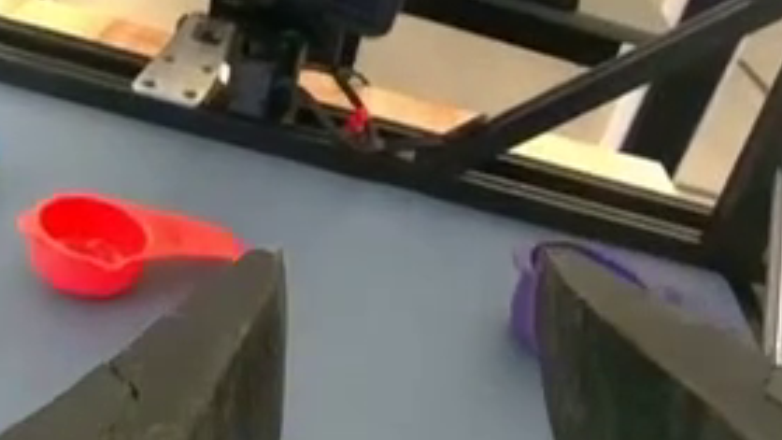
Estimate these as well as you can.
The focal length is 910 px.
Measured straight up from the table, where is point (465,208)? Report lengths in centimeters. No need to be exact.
0
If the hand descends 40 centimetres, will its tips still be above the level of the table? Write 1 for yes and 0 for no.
0
